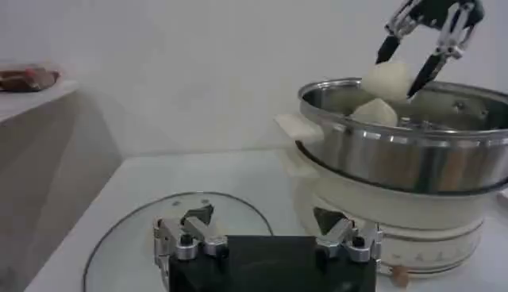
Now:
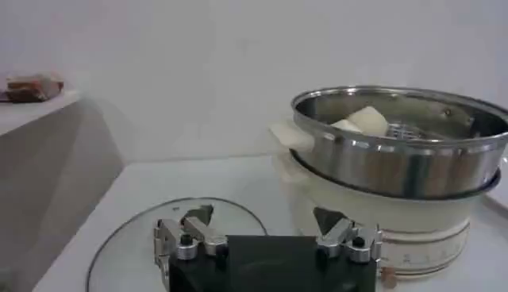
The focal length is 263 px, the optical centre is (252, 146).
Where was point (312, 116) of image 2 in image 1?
[319, 107]
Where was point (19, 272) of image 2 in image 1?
[15, 267]
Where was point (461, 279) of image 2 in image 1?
[474, 278]
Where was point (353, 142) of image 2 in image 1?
[364, 133]
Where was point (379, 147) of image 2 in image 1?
[392, 138]
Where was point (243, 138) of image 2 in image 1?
[245, 132]
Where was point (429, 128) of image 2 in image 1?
[442, 121]
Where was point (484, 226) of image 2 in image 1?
[496, 223]
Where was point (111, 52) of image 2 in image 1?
[109, 41]
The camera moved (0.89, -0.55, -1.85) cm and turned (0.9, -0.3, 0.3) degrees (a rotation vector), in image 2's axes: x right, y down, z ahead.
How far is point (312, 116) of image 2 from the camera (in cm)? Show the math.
Same point in image 1: (319, 107)
Lens distortion: small
Without the rotation = (319, 107) rotated by (-0.9, 0.3, -0.3) degrees = (320, 111)
Parallax in x = 320 − 312 = 8 px, too small to triangulate
Depth ≈ 48.1 cm
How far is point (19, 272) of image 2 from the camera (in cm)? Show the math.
Same point in image 1: (15, 267)
Lens distortion: small
Without the rotation = (15, 267) rotated by (-0.9, 0.3, -0.3) degrees = (16, 273)
Parallax in x = 16 − 19 = -3 px, too small to triangulate
Depth ≈ 88.7 cm
